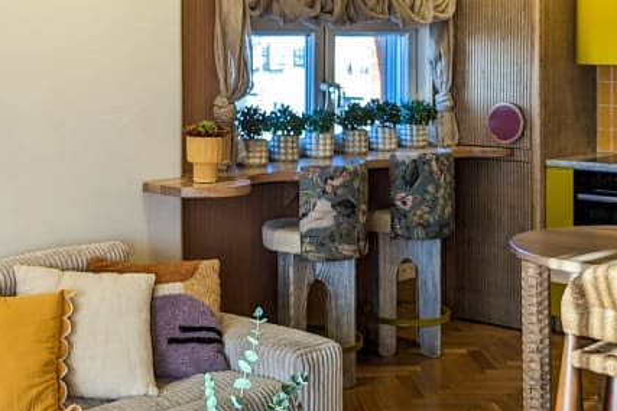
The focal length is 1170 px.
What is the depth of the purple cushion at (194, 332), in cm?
405.1
